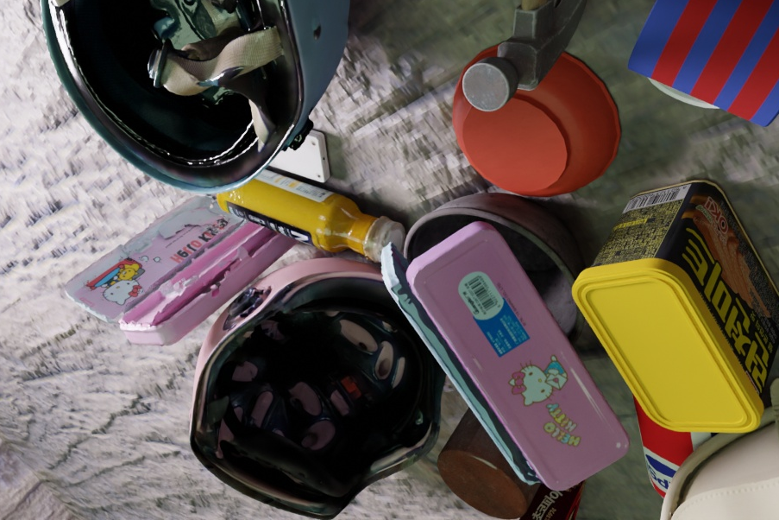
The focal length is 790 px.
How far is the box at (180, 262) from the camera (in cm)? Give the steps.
Edges: (65, 288), (295, 241)
Actual span ≈ 23.0 cm
Span in the image = √((295 - 65)² + (288 - 241)²) = 235 px
Distance from the camera = focal length × actual span / span in the image = 790 × 23.0 / 235 = 77.3 cm
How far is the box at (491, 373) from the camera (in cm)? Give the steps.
Edges: (434, 246), (588, 478)
Actual span ≈ 21.1 cm
Span in the image = √((588 - 434)² + (478 - 246)²) = 278 px
Distance from the camera = focal length × actual span / span in the image = 790 × 21.1 / 278 = 60.0 cm
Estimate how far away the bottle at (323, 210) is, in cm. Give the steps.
Edges: (237, 187), (402, 248)
Actual span ≈ 16.4 cm
Span in the image = √((402 - 237)² + (248 - 187)²) = 176 px
Distance from the camera = focal length × actual span / span in the image = 790 × 16.4 / 176 = 73.6 cm
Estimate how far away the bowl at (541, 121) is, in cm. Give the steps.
Edges: (451, 121), (620, 121)
Actual span ≈ 11.7 cm
Span in the image = 620 - 451 = 169 px
Distance from the camera = focal length × actual span / span in the image = 790 × 11.7 / 169 = 54.7 cm
